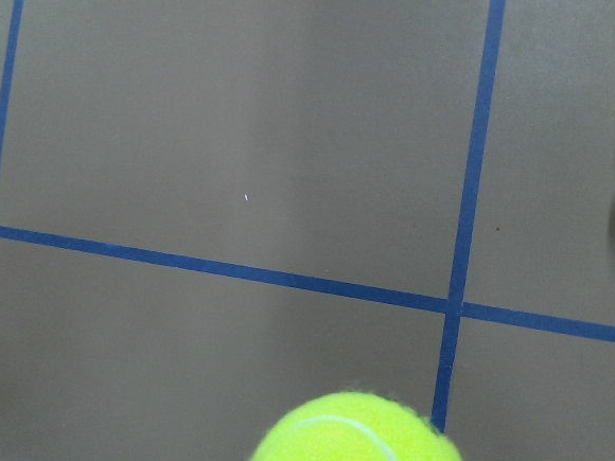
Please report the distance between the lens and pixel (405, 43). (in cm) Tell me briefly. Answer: Seen from the camera, pixel (405, 43) lies at a depth of 35.0 centimeters.
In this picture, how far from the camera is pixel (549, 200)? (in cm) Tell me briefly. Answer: The depth of pixel (549, 200) is 32.4 centimeters.
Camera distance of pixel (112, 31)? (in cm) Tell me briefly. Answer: The range from the camera to pixel (112, 31) is 40.7 centimeters.
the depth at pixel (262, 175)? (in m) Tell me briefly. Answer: Relative to the camera, pixel (262, 175) sits at a depth of 0.372 meters.
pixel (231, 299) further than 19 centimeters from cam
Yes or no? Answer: Yes.
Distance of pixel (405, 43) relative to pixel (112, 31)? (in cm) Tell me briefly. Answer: Between pixel (112, 31) and pixel (405, 43), the distance is 24.2 centimeters.
